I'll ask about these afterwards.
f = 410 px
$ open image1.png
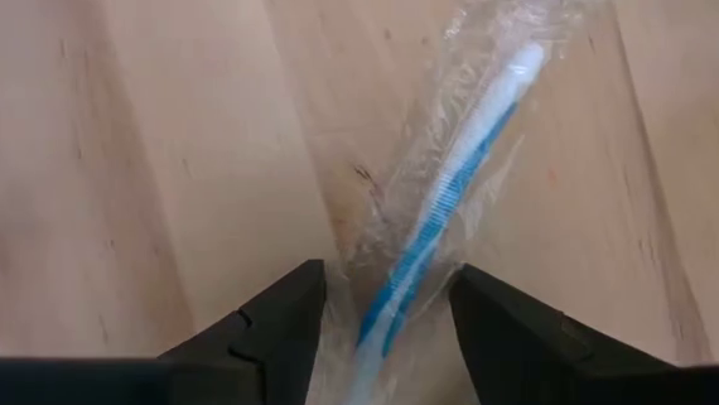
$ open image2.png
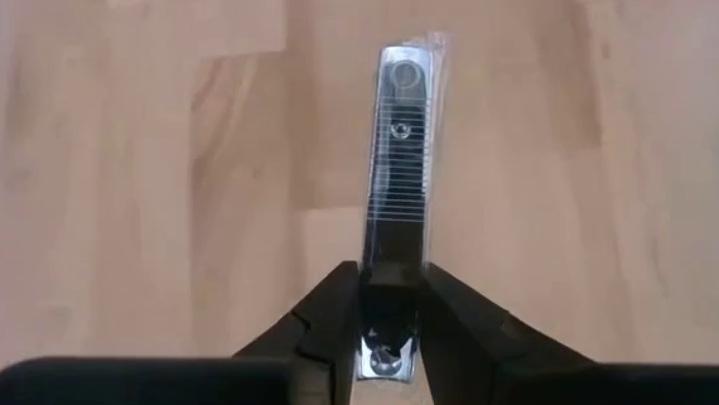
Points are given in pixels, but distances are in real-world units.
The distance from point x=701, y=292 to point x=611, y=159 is 6.4 centimetres.
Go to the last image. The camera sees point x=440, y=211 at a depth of 17.8 centimetres.
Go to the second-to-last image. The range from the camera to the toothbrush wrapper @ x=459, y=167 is 10.3 centimetres.
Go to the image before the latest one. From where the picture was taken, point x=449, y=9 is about 10.5 centimetres away.
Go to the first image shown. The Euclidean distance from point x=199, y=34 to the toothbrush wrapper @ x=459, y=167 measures 7.2 centimetres.
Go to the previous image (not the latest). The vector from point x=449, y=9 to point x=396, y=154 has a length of 4.0 centimetres.
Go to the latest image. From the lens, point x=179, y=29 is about 20.1 centimetres away.
